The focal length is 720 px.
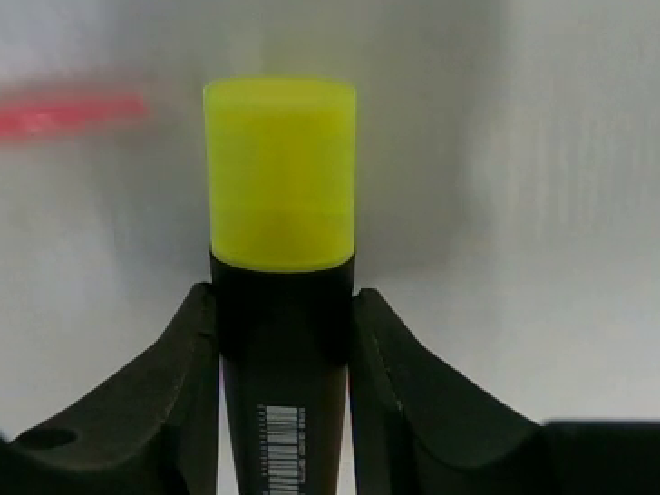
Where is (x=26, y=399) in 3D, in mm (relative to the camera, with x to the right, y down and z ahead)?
(-76, 38, 178)

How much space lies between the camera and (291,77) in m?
0.136

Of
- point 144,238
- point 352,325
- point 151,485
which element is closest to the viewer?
point 151,485

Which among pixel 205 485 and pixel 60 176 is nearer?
pixel 205 485

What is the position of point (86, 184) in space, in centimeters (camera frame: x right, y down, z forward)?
(-5.2, -1.3, 14.8)

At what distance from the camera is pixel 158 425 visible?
81 mm

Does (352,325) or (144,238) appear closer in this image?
(352,325)

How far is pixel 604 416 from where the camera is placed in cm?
18.4

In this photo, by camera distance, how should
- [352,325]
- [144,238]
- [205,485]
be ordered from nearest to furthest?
[205,485]
[352,325]
[144,238]

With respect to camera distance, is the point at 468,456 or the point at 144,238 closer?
the point at 468,456

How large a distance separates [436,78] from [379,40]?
0.044ft

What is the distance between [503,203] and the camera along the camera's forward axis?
150 millimetres

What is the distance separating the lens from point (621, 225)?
0.498 feet

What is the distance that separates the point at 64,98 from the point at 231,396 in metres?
0.067

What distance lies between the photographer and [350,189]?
0.413 feet

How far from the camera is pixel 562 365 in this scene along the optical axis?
0.171m

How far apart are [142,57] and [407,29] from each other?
5.1 cm

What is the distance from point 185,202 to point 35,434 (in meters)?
0.078

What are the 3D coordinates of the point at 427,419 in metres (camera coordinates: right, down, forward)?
(0.011, 0.019, 0.083)

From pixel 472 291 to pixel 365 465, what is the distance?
0.061 m

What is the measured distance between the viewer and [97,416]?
84 mm

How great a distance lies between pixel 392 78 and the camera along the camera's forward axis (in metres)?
0.136

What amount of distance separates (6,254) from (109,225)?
0.026 meters
